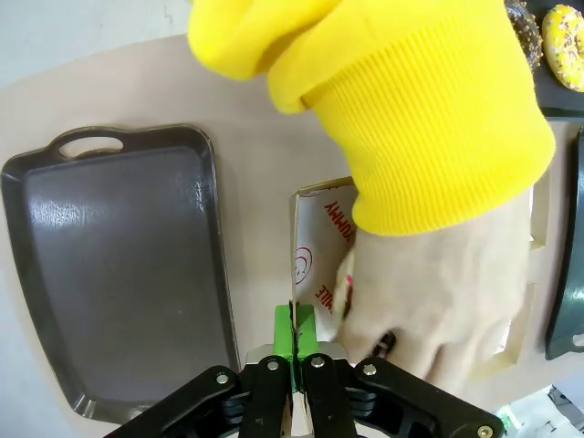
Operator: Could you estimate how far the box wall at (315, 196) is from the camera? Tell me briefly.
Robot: The depth of the box wall at (315, 196) is 13.4 centimeters.
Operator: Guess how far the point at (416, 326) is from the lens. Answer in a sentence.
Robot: The camera's distance to the point at (416, 326) comes out to 13.6 centimeters.
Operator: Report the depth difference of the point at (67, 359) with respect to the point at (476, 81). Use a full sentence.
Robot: Subtracting the depth of the point at (476, 81) from that of the point at (67, 359) gives 28.4 centimeters.
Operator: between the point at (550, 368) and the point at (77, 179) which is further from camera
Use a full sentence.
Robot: Between the point at (550, 368) and the point at (77, 179), the greater distance from the camera belongs to the point at (550, 368).
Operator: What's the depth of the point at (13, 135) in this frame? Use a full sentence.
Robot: Seen from the camera, the point at (13, 135) lies at a depth of 30.5 centimeters.
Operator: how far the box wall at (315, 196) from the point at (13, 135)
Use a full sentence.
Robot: The box wall at (315, 196) and the point at (13, 135) are 41.9 centimeters apart.
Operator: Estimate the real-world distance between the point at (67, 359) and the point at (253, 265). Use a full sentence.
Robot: Measured in 3D, the distance from the point at (67, 359) to the point at (253, 265) is 32.1 centimeters.
